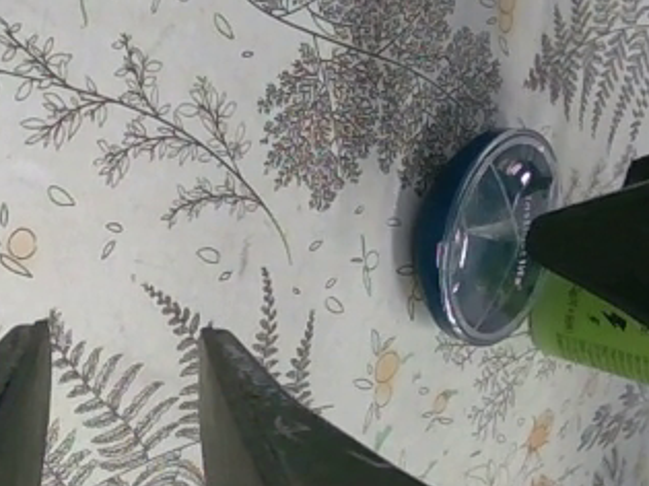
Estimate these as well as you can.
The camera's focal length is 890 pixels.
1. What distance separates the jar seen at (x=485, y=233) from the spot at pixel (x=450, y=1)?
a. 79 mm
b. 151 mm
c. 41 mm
a. 79 mm
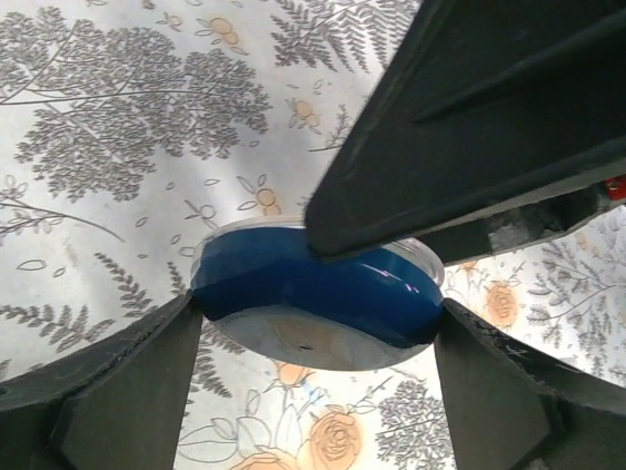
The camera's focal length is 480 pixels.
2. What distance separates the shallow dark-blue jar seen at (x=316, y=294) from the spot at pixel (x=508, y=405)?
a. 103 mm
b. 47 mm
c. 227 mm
b. 47 mm
